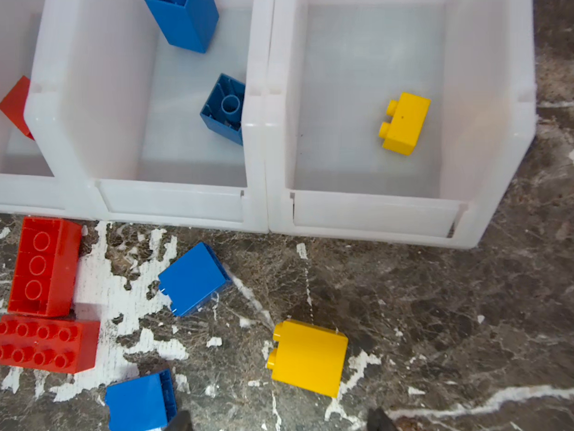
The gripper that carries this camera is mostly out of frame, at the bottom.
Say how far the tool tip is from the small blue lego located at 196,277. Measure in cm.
~13.3 cm.
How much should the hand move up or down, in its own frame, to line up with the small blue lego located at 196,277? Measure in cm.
Down by 2.3 cm.
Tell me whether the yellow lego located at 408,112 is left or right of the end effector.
Right.
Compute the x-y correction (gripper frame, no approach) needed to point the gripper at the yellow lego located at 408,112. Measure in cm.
Right by 8.7 cm and up by 7.1 cm.
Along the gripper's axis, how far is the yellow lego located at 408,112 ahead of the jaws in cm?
~15.7 cm.
